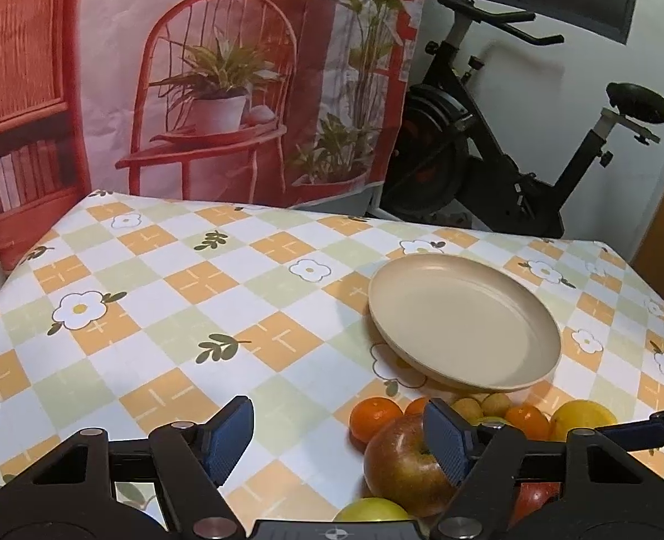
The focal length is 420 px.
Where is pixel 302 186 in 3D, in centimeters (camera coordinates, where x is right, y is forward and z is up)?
(-8.4, 118.7, 23.9)

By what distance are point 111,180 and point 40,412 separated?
0.610 m

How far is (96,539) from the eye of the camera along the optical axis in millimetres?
48

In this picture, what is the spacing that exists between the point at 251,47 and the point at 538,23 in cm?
109.8

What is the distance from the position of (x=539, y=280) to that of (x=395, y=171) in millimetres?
1096

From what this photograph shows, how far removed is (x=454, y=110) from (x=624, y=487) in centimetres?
141.5

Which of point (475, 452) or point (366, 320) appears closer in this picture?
point (475, 452)

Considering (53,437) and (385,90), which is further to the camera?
(385,90)

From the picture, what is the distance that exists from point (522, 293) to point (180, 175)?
0.736m

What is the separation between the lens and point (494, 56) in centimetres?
138.5

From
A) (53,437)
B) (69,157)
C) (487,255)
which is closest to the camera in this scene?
(53,437)

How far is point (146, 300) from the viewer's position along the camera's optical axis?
36.2 centimetres

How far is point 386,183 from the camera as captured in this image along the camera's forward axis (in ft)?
5.164

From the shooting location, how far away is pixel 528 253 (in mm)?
561

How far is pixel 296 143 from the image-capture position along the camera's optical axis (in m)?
1.085

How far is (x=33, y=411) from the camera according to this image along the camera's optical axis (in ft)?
0.782

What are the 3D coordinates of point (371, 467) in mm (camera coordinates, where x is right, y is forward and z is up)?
(22, 212, -109)

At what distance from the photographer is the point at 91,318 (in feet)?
1.083

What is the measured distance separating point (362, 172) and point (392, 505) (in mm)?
1236

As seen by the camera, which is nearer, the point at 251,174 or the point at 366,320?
the point at 366,320

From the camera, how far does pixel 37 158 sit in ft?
1.904

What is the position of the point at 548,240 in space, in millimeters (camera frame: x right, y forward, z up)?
(360, 630, 55)

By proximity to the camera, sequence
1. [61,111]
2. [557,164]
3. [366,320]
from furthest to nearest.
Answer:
[557,164]
[61,111]
[366,320]
